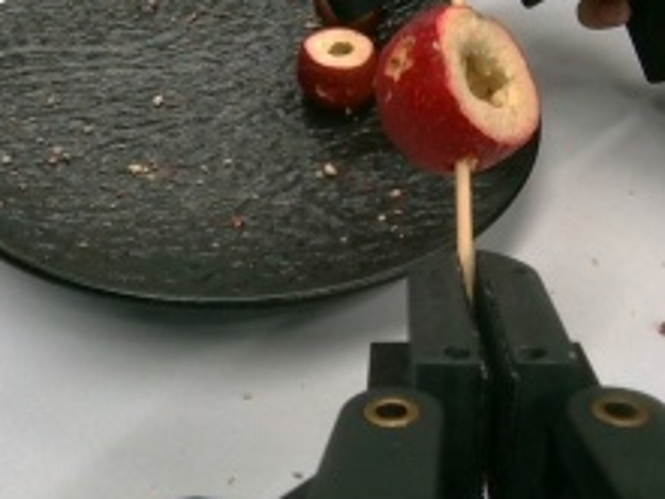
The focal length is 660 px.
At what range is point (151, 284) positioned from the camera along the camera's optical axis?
17.3 cm

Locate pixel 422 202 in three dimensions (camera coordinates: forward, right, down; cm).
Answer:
(20.5, 2.9, -1.5)

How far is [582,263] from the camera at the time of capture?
21.2 centimetres

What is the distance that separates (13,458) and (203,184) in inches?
3.76

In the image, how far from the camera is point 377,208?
206 mm

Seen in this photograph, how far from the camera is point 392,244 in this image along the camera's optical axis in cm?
18.9

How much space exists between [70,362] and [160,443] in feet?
0.119

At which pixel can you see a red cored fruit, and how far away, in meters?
(455, 88), 0.089 meters

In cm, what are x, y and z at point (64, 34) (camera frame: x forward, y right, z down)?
(26.2, -10.1, -8.2)

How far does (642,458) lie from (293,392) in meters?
0.126

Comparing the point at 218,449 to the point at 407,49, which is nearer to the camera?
the point at 407,49

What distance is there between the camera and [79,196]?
0.671 ft

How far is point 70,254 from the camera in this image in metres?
0.180

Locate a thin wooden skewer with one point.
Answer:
[461, 217]

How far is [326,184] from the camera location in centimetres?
21.7

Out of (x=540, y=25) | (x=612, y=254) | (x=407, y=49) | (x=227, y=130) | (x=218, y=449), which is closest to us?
(x=407, y=49)

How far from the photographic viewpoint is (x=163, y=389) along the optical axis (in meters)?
0.176

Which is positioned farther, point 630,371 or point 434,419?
point 630,371

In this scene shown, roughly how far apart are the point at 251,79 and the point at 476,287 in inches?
7.27
